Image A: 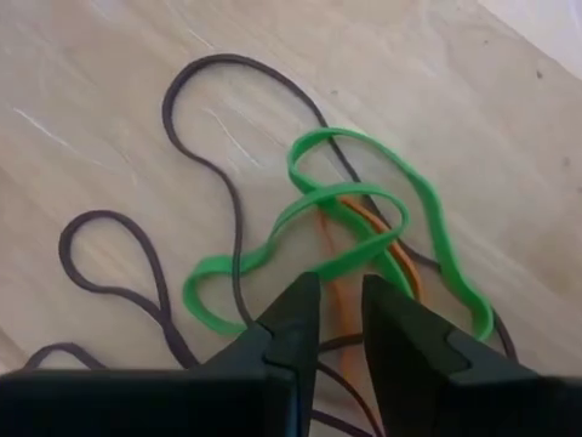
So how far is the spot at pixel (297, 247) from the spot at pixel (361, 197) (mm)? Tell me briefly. Roughly 25 mm.
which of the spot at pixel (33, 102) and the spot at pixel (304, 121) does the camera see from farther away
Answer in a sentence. It's the spot at pixel (33, 102).
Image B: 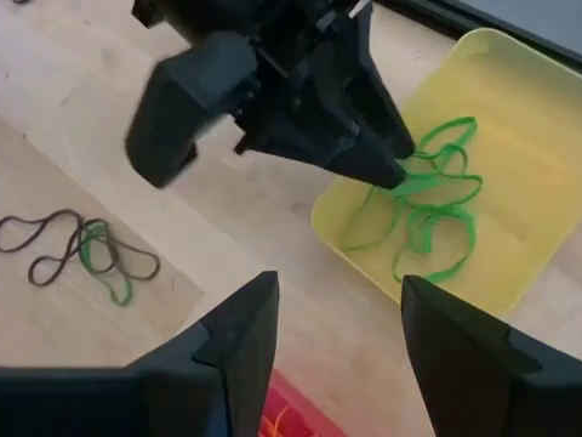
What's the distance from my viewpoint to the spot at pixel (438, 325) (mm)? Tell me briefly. Depth: 81 mm.
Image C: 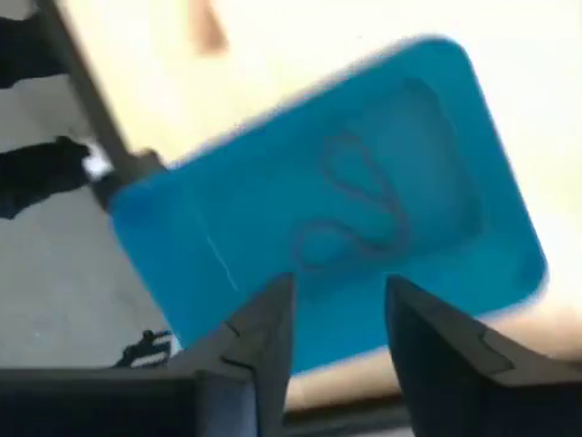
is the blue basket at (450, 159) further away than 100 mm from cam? yes
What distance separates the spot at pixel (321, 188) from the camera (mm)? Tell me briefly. Estimated at 242 mm.
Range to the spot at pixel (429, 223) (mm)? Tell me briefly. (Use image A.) About 114 mm from the camera.
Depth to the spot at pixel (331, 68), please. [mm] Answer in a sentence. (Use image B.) That's 166 mm.
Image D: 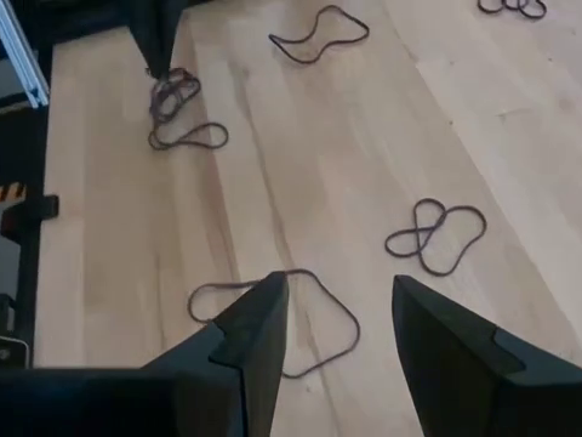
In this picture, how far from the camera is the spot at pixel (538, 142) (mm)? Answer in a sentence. It's about 360 mm away.
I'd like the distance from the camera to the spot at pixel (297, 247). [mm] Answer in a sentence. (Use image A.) It's 123 mm away.
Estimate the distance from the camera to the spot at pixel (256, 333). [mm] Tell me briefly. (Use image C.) Looks like 69 mm.
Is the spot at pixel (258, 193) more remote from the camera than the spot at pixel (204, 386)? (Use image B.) yes
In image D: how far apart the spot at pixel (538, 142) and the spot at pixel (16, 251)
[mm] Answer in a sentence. The distance is about 511 mm.
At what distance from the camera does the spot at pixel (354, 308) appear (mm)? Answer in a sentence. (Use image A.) Its depth is about 119 mm.
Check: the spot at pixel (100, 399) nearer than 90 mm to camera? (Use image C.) yes
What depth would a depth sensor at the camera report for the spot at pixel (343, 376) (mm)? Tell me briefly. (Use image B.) 278 mm.
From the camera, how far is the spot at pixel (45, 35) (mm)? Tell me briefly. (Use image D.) Roughly 520 mm.
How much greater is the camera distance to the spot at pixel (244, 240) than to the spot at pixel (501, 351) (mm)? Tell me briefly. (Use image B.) 258 mm.
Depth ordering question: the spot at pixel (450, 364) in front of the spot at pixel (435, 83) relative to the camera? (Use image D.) yes
